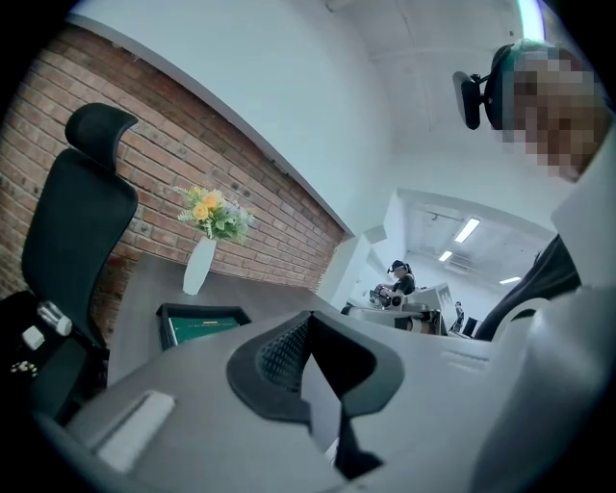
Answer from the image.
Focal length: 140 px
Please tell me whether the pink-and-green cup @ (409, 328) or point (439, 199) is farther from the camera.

Can't see any pink-and-green cup

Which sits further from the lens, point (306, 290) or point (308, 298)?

Point (306, 290)

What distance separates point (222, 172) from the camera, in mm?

About 560 mm

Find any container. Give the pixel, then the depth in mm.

(201, 322), 251 mm

